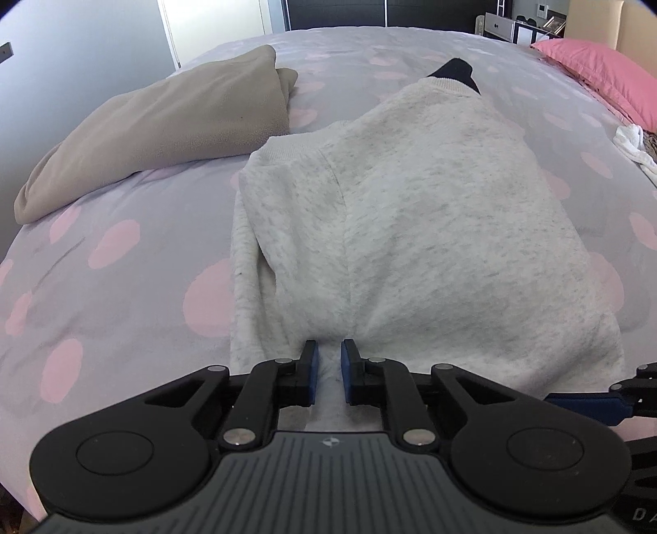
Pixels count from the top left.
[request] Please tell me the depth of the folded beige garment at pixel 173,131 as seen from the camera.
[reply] About 322 millimeters.
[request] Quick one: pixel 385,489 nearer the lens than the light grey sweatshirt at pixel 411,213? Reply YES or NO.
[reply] YES.
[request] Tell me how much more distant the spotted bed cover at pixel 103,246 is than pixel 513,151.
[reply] About 96 millimeters.
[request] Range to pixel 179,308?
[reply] About 220 millimeters.
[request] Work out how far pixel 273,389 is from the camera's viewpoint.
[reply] About 84 millimeters.
